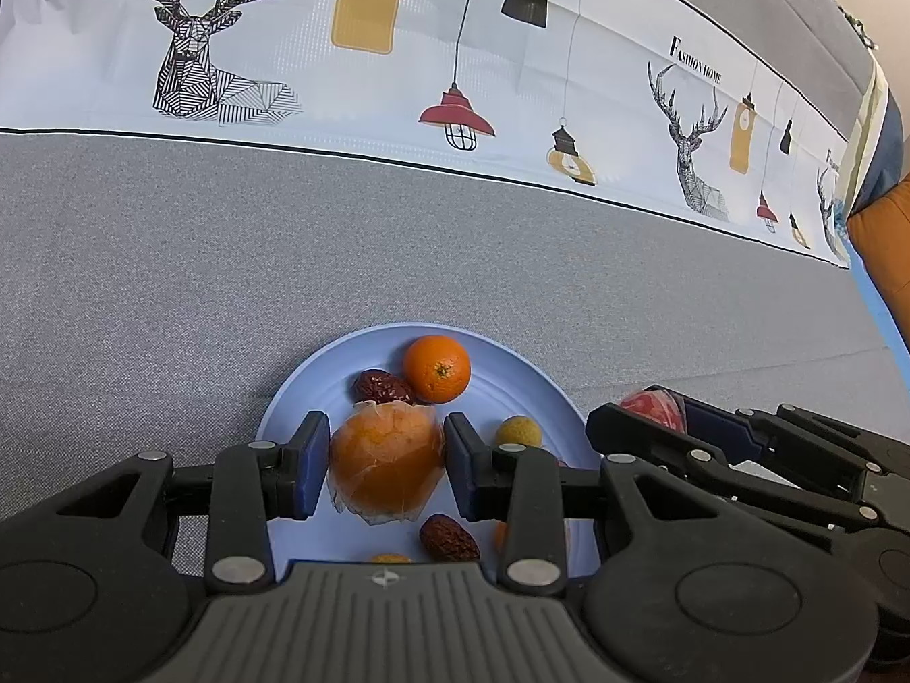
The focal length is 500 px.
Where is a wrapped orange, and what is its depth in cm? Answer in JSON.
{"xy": [388, 468], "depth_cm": 13.5}
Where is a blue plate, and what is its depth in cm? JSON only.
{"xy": [546, 392], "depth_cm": 28.9}
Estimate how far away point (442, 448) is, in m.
0.141
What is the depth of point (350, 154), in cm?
39.5
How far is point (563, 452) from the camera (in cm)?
28.0
